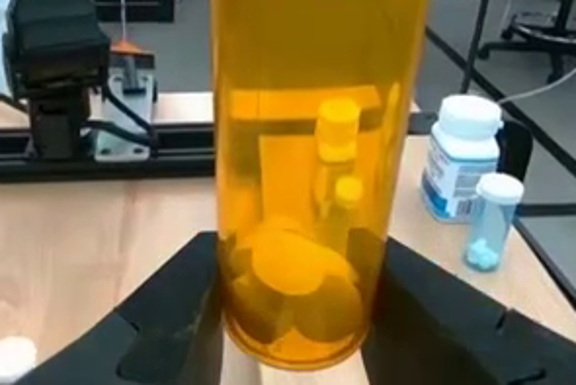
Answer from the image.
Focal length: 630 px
approx. length of the bottle at [469, 114]	3.6 in.
estimated width of the bottle at [469, 114]	1.8 in.
the bottle at [469, 114] distance from lens	16.9 in.
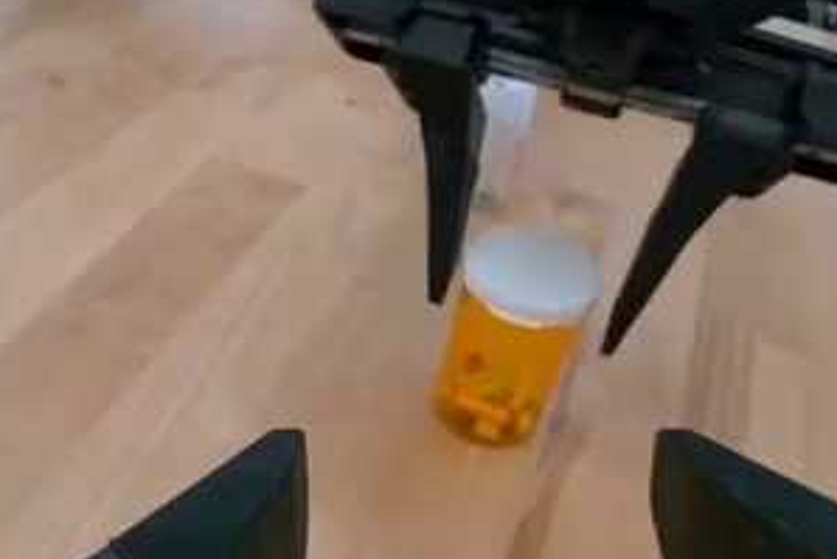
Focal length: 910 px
approx. length of the translucent orange bottle	3.0 in.
estimated width of the translucent orange bottle	1.6 in.
the translucent orange bottle distance from lens	11.6 in.
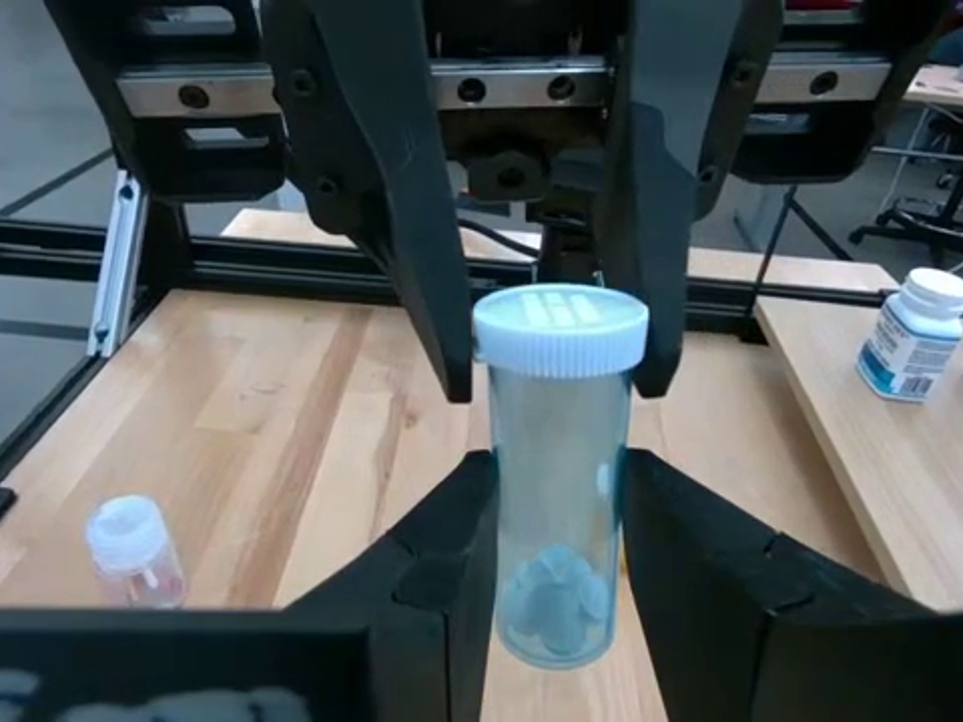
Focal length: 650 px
approx. length of the white-capped bottle at [905, 351]	3.5 in.
the pale blue medicine bottle at [558, 329] distance from lens	3.4 in.
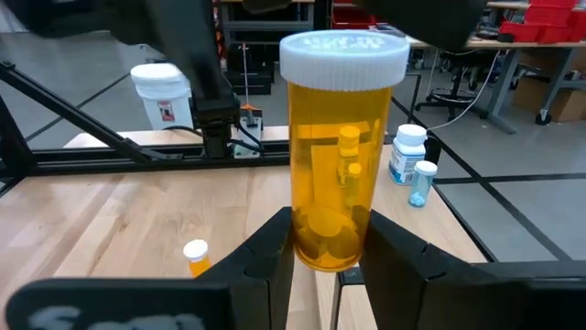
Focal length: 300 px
the bottle at [407, 148] distance from lens	16.7 in.
